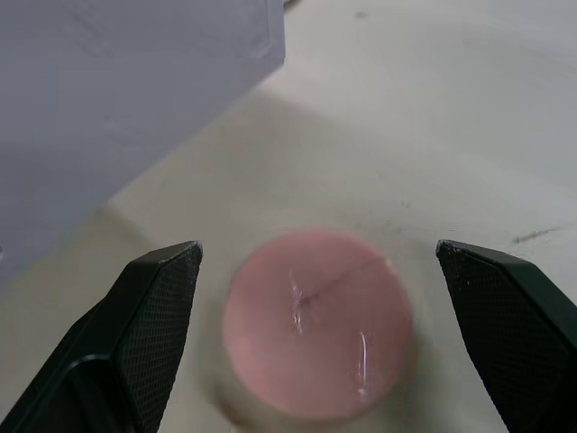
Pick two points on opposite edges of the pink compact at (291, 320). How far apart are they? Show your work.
True span ≈ 5.0 cm
Edges: (226, 309), (409, 341)
Span in pixels = √((409 − 226)² + (341 − 309)²) = 186 px
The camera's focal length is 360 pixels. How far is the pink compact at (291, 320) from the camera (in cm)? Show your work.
Distance from the camera = focal length × true span / span in pixels = 360 × 5.0 / 186 = 9.7 cm
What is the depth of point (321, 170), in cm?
13.6
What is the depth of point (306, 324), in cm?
9.7
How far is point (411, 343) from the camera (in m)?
0.094
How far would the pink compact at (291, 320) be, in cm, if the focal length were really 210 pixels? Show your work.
Distance from the camera = focal length × true span / span in pixels = 210 × 5.0 / 186 = 5.6 cm
